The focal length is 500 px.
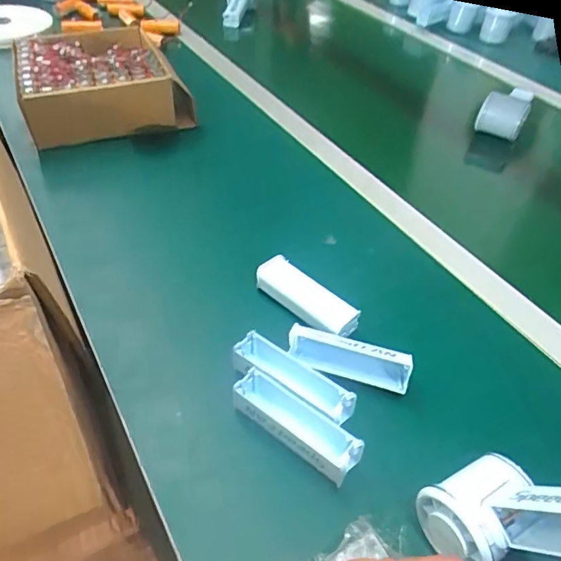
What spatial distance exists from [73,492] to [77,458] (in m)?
0.026

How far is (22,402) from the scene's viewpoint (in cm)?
34.5

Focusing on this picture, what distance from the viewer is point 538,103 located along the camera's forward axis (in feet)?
4.594

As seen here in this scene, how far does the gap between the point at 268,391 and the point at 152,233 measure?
1.173 feet

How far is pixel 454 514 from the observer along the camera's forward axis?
0.302 meters

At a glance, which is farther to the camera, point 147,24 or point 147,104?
point 147,24

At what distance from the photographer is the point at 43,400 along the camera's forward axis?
351mm

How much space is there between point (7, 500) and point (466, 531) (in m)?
0.305

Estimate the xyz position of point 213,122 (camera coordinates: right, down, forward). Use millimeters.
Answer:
(-99, -233, 744)

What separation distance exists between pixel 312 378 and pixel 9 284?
0.752ft

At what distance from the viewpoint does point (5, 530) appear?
0.354 meters

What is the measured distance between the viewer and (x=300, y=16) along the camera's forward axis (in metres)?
1.519

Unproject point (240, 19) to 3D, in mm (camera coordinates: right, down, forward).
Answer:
(-77, -507, 978)

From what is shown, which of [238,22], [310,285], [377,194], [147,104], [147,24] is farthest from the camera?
[238,22]

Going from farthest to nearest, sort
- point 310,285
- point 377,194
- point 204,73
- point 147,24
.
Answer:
1. point 147,24
2. point 204,73
3. point 377,194
4. point 310,285

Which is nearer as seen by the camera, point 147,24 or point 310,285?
point 310,285

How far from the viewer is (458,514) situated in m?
0.301

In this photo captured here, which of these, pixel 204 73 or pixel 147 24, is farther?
pixel 147 24

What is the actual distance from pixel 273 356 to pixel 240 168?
0.374m

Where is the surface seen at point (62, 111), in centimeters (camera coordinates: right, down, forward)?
(-27.5, -21.3, 63.6)

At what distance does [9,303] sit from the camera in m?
0.343

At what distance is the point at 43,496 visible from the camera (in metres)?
0.360

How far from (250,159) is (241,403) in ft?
1.403
